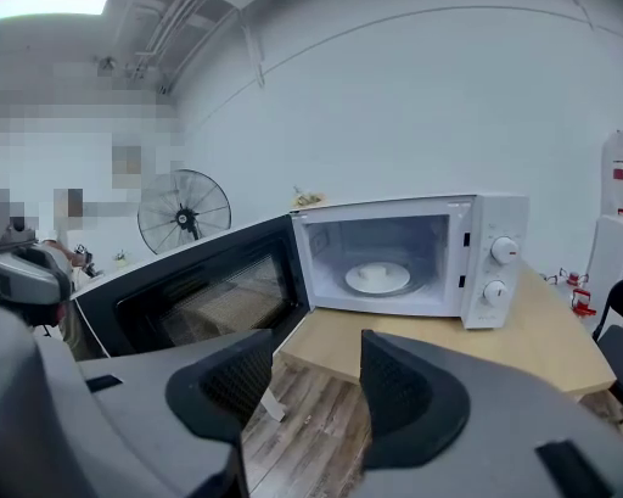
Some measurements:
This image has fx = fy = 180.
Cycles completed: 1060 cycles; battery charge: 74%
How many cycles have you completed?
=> I have completed 1060 cycles.
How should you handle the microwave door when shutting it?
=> Push it gently along its hinge swing.
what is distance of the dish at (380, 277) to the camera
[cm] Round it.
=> 42
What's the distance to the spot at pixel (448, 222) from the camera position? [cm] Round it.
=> 26
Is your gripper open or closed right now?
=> It's open.
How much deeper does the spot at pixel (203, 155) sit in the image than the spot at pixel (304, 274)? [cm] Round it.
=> 139
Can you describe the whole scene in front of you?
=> A white microwave with its door wide open stands on a light wooden table, with a white item on the plate inside it. Behind it are a plain pale wall and a large round fan, and the floor below has wood-look planks. My two dark gripper fingers reach in from the bottom of the view.
